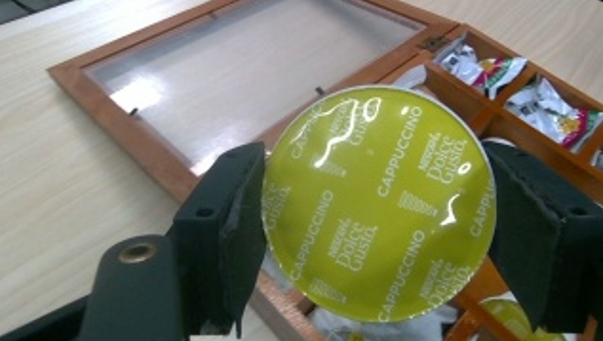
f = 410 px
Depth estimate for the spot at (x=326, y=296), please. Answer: 9.0 cm
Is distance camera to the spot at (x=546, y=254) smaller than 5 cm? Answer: Nope
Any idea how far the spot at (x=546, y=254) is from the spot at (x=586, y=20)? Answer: 49.2 cm
